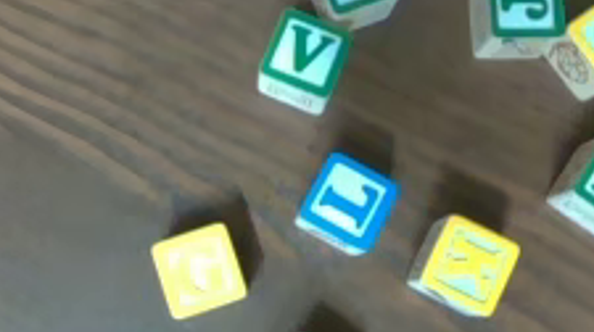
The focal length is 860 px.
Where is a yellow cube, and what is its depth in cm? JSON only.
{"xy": [196, 259], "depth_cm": 33.1}
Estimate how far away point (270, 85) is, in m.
0.35
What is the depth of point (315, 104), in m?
0.35
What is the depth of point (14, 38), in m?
0.38
